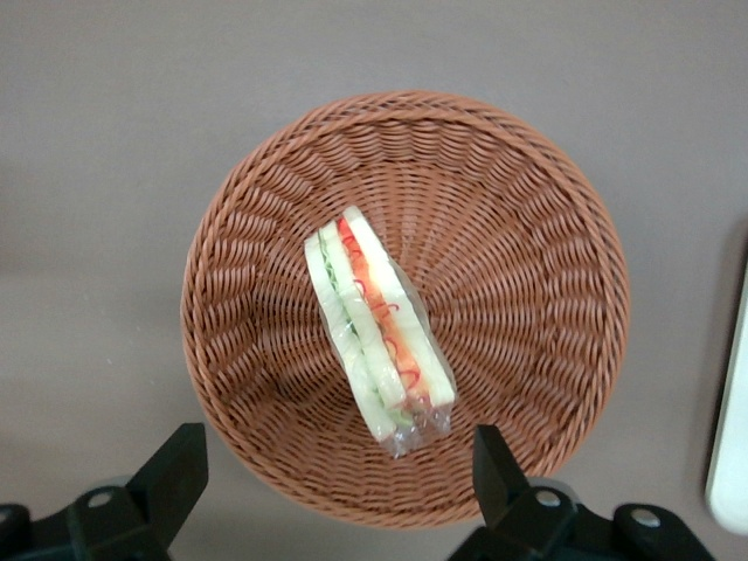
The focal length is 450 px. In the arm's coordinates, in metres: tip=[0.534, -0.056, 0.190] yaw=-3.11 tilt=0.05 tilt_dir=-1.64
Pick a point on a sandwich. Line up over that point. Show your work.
Sandwich: pixel (375, 336)
Going straight down, the gripper lands at: (352, 369)
Gap right in the image ≈ 0.013 m
Gap up in the image ≈ 0.017 m
Image right, in the arm's axes = (cos(yaw), sin(yaw)) = (cos(-3.11), sin(-3.11)) = (-1.000, -0.032)
Image up, in the arm's axes = (-sin(yaw), cos(yaw)) = (0.032, -1.000)
Move = gap right × image right + gap up × image up = 0.013 × (-1.000, -0.032) + 0.017 × (0.032, -1.000) = (-0.012, -0.017) m
Target = tip + move = (0.534, -0.056) + (-0.012, -0.017) = (0.522, -0.073) m
Distance to move = √((-0.012)² + (-0.017)²) = 0.021 m
Lined up to begin with (within 0.02 m)? 0.021 ≥ 0.02, so no
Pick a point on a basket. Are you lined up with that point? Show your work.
Basket: pixel (503, 292)
Going straight down, the gripper lands at: (352, 369)
Gap right in the image ≈ 0.107 m
Gap up in the image ≈ 0.027 m
Image right, in the arm's axes = (cos(yaw), sin(yaw)) = (cos(-3.11), sin(-3.11)) = (-1.000, -0.032)
Image up, in the arm's axes = (-sin(yaw), cos(yaw)) = (0.032, -1.000)
Move = gap right × image right + gap up × image up = 0.107 × (-1.000, -0.032) + 0.027 × (0.032, -1.000) = (-0.106, -0.030) m
Target = tip + move = (0.534, -0.056) + (-0.106, -0.030) = (0.428, -0.086) m
Distance to move = √((-0.106)² + (-0.030)²) = 0.110 m
Lined up (within 0.02 m)? 0.110 ≥ 0.02, so no
